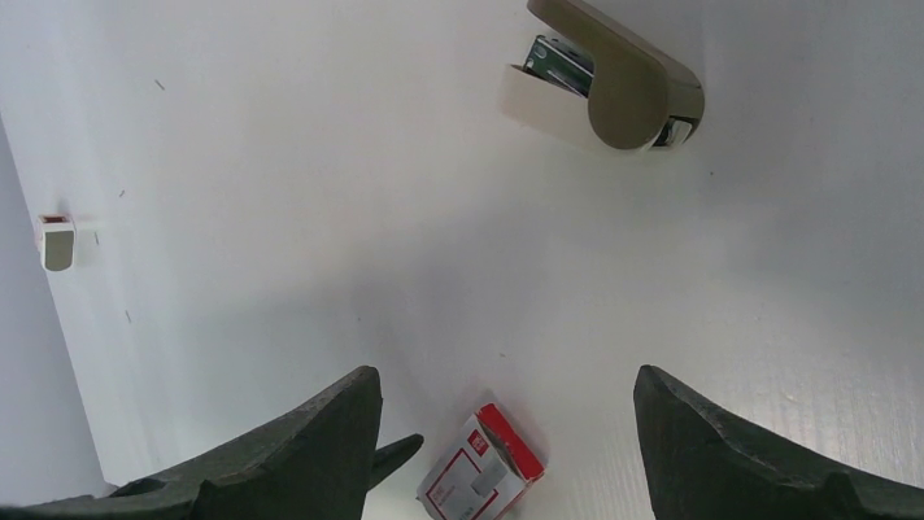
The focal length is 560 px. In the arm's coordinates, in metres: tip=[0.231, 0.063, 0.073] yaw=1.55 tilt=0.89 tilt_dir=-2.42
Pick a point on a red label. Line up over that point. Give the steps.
Red label: pixel (475, 440)
Where the gripper would land: (626, 319)
Gap right in the image ≈ -0.062 m
Gap up in the image ≈ -0.063 m
Image right, in the arm's axes = (cos(yaw), sin(yaw)) = (cos(1.55), sin(1.55)) = (0.021, 1.000)
Image up, in the arm's axes = (-sin(yaw), cos(yaw)) = (-1.000, 0.021)
Move = gap right * image right + gap up * image up = -0.062 * (0.021, 1.000) + (-0.063) * (-1.000, 0.021) = (0.062, -0.063) m
Goal = tip + move = (0.231, 0.063) + (0.062, -0.063) = (0.293, 0.000) m
Length of the move = sqrt(0.062^2 + (-0.063)^2) = 0.088 m
Lined up to begin with (within 0.02 m)? 0.088 >= 0.02, so no
